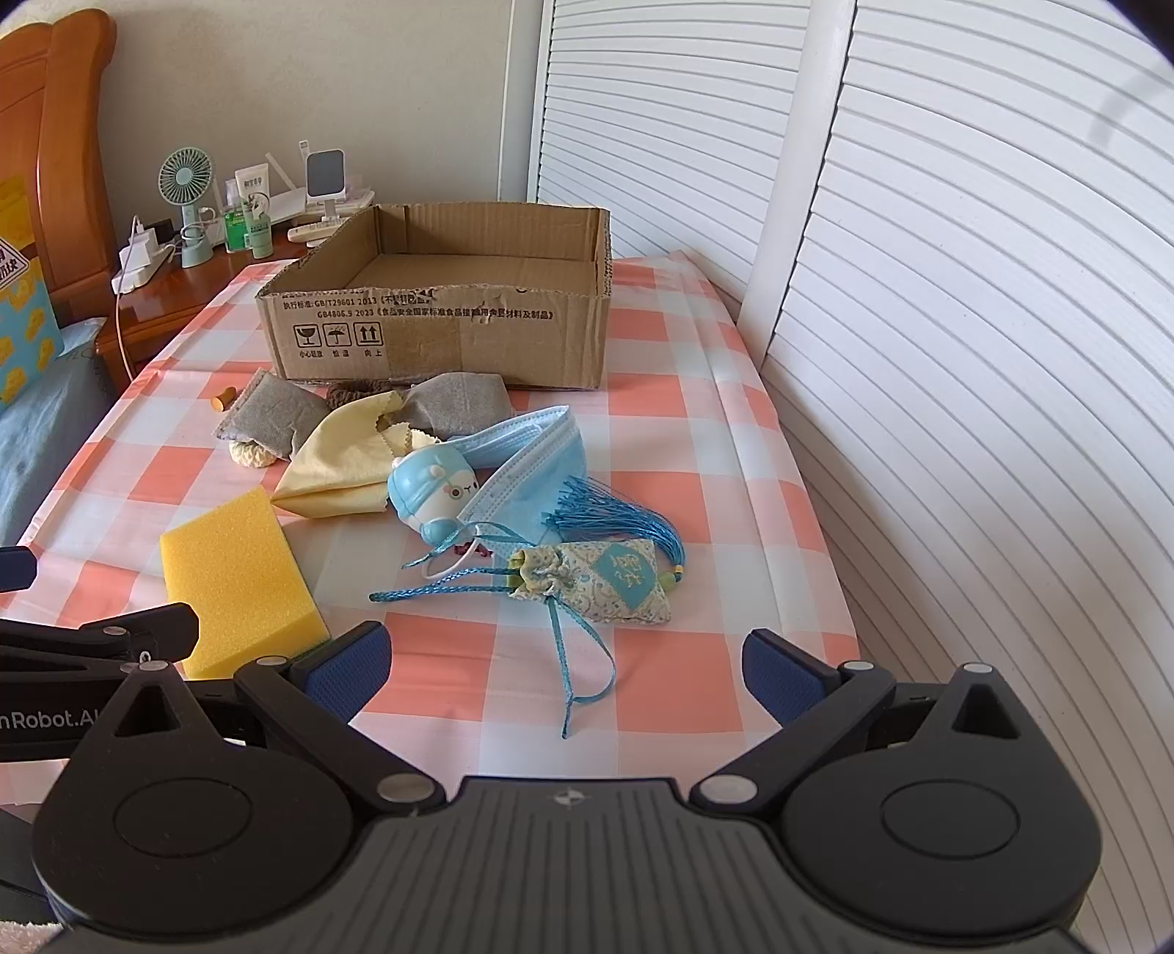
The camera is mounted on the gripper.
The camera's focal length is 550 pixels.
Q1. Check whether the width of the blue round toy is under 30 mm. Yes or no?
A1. No.

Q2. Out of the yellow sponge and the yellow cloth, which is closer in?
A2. The yellow sponge.

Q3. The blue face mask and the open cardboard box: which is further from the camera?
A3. The open cardboard box.

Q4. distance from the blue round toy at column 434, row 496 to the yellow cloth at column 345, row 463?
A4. 65 mm.

